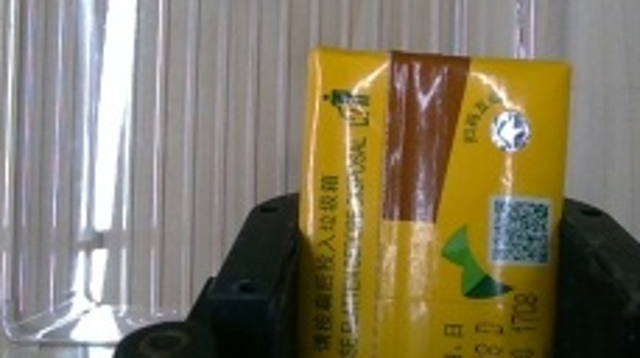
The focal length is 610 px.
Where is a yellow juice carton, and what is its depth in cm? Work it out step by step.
Pixel: (434, 130)
Opposite edges: (303, 266), (554, 276)
Size in the image = sqrt((554 - 303)**2 + (276 - 266)**2) = 251 px
True size ~ 3.2 cm
Depth = focal length * true size / size in the image = 610 * 3.2 / 251 = 7.8 cm
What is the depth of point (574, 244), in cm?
7.6
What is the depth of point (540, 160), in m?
0.076
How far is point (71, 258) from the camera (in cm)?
20.3
